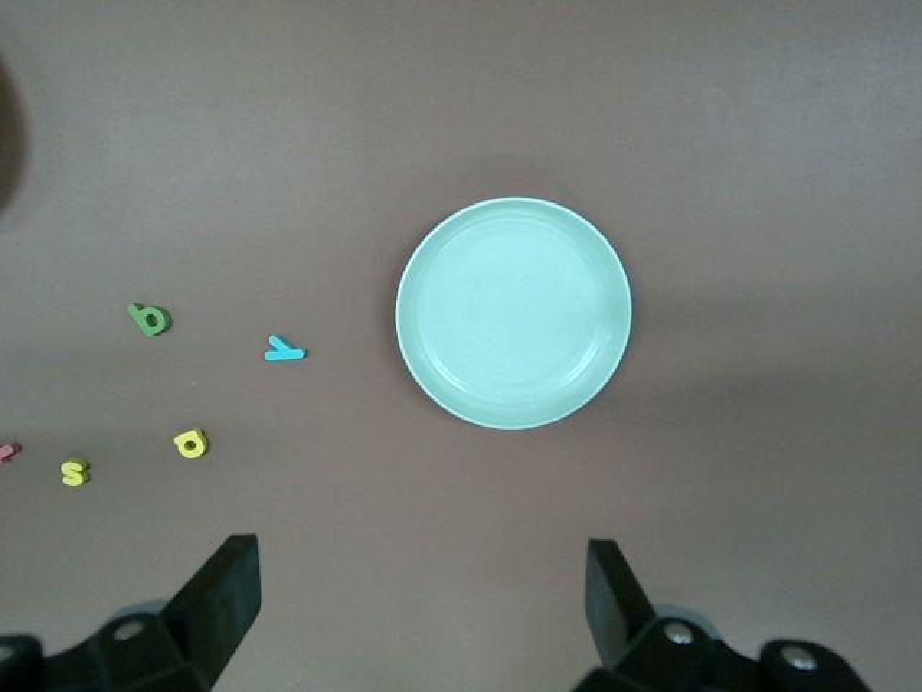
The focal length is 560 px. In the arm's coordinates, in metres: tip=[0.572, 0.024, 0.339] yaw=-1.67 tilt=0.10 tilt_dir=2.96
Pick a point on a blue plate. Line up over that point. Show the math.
Blue plate: at (513, 296)
Going straight down, the gripper lands at: (451, 336)
Error right in the image ~ 0.055 m
Error up in the image ~ 0.035 m
Image right, in the arm's axes = (cos(yaw), sin(yaw)) = (cos(-1.67), sin(-1.67)) = (-0.099, -0.995)
Image up, in the arm's axes = (-sin(yaw), cos(yaw)) = (0.995, -0.099)
Move = error right * image right + error up * image up = 0.055 * (-0.099, -0.995) + 0.035 * (0.995, -0.099) = (0.029, -0.058) m
Target = tip + move = (0.572, 0.024) + (0.029, -0.058) = (0.601, -0.034) m
Length of the move = sqrt(0.029**2 + (-0.058)**2) = 0.065 m
Already lined up (within 0.02 m)? 0.065 >= 0.02, so no
